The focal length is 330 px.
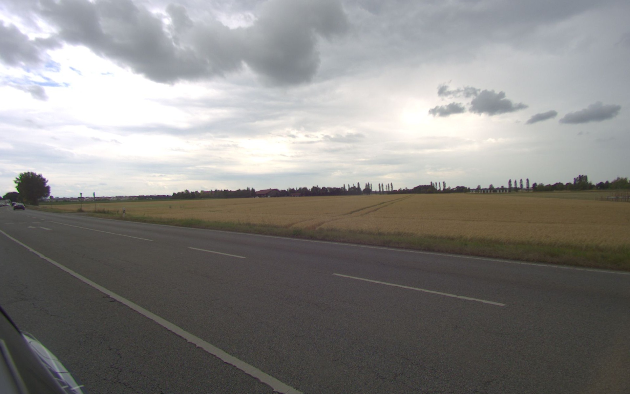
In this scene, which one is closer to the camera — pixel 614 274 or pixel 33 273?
pixel 614 274

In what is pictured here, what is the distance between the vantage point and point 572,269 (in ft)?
22.8

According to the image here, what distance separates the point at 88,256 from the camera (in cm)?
920

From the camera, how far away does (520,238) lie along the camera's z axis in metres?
11.4

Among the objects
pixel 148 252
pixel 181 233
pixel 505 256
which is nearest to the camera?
pixel 505 256

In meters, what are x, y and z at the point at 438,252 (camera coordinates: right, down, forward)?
(3.64, 1.55, 9.26)

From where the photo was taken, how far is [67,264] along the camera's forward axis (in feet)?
25.8

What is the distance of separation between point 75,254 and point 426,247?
10.2 m

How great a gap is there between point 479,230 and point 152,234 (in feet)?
48.5

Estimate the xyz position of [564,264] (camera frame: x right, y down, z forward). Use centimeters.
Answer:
(574, 150, 739)

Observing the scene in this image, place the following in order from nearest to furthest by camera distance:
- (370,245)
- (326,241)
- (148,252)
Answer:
(148,252), (370,245), (326,241)

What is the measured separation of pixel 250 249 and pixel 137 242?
5.25 meters

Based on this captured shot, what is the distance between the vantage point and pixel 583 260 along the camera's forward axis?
738 centimetres

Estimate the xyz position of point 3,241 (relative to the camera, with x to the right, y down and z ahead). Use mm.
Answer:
(-12143, 1769, 12972)

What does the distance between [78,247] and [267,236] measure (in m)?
6.68

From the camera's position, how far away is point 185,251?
986cm

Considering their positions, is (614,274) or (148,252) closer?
(614,274)

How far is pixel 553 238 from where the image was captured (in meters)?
10.8

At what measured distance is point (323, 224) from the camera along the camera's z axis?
70.5 ft

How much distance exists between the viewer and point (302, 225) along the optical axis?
19.4 metres

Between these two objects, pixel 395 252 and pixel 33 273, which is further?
pixel 395 252

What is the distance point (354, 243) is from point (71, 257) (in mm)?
8299

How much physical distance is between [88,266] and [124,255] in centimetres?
173
